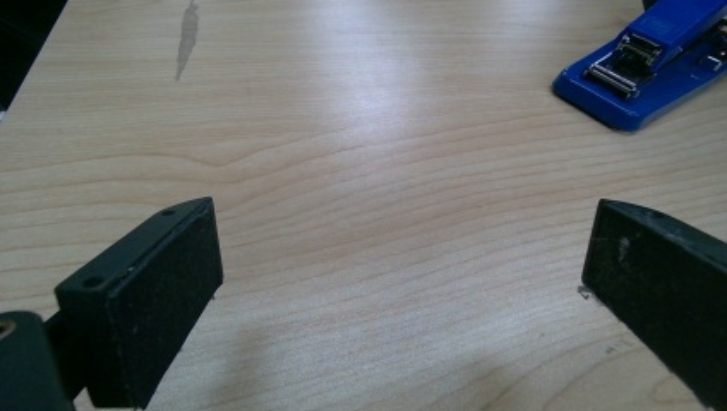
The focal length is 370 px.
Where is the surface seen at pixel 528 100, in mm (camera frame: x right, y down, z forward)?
(89, -57, 200)

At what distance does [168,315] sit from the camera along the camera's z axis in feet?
0.23

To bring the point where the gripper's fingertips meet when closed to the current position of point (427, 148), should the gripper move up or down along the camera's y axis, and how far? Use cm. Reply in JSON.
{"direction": "up", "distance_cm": 2.8}

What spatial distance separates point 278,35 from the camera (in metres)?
0.22

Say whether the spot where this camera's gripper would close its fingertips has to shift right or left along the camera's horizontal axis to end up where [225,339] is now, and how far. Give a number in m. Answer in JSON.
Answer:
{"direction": "left", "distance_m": 0.051}

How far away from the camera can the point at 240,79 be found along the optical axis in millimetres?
193

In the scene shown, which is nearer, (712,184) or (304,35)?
(712,184)

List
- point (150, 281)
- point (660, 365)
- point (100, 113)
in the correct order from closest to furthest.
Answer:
point (150, 281)
point (660, 365)
point (100, 113)

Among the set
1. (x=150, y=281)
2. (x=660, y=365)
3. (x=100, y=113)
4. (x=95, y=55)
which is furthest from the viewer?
(x=95, y=55)

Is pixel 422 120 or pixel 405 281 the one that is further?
pixel 422 120

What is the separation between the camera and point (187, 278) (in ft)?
0.25

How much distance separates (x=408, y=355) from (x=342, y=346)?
2.0 cm

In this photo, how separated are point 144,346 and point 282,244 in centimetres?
7.2

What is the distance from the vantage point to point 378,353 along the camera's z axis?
111 millimetres

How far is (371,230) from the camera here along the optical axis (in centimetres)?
13.9

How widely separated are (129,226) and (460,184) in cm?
12.8

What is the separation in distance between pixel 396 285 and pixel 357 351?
26mm

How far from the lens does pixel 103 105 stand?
0.17 metres

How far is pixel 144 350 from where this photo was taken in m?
0.06

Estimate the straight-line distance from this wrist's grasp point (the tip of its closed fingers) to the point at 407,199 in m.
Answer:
0.04

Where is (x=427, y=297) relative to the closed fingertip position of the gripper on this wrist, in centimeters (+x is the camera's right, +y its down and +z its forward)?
(1.1, 2.8, 1.2)

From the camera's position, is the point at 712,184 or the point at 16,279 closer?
the point at 16,279

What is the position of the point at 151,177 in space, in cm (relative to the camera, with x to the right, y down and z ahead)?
(-8.4, -1.1, 14.8)

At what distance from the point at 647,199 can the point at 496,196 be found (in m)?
0.07

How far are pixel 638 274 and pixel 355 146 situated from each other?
117 mm

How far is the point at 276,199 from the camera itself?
145 mm

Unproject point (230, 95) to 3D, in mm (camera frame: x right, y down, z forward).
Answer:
(-66, -55, 184)
